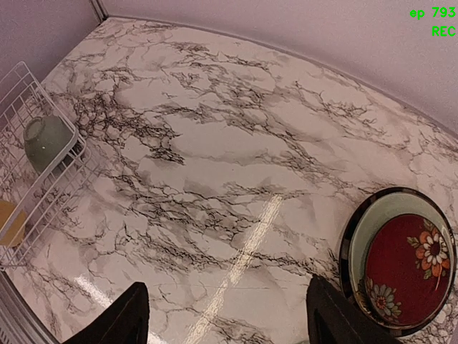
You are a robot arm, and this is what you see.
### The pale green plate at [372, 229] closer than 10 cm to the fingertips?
no

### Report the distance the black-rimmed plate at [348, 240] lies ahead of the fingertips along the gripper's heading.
approximately 15.7 cm

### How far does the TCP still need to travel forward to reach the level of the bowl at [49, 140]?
approximately 29.1 cm

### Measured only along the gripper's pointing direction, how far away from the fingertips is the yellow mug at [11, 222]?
approximately 13.7 cm

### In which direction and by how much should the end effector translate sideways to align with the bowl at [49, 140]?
left 31.1 cm

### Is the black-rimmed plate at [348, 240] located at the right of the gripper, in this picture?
yes

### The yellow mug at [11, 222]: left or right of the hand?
left

